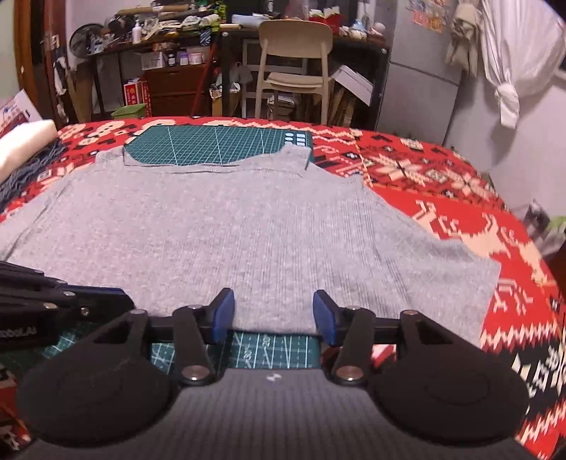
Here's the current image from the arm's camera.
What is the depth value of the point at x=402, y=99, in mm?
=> around 1294 mm
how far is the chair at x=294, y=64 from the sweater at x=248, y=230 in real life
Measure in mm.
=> around 1804 mm
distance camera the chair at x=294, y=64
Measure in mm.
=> around 1572 mm
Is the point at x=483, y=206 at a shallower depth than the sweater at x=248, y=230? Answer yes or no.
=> no
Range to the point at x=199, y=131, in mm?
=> around 410 mm
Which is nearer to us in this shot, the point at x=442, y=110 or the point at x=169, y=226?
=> the point at x=169, y=226
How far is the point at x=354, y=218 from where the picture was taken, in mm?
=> around 231 mm
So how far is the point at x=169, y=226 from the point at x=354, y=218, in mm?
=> around 164 mm
